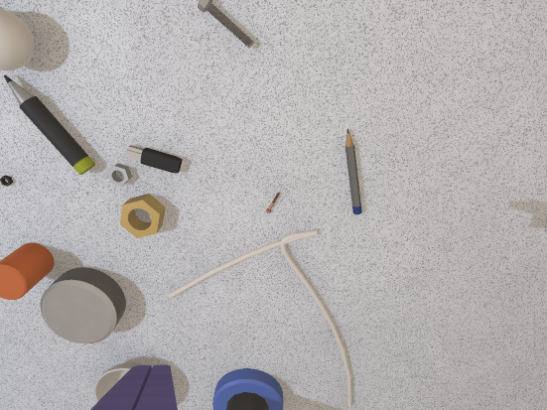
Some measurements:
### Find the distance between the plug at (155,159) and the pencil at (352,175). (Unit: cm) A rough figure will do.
Roughly 20 cm.

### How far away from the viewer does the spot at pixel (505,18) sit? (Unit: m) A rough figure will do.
That's 0.32 m.

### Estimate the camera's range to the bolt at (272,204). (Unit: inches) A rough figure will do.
Roughly 15 in from the viewpoint.

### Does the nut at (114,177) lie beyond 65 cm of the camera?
nope

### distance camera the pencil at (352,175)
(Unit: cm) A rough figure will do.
Approximately 36 cm.

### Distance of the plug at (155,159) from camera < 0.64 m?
yep

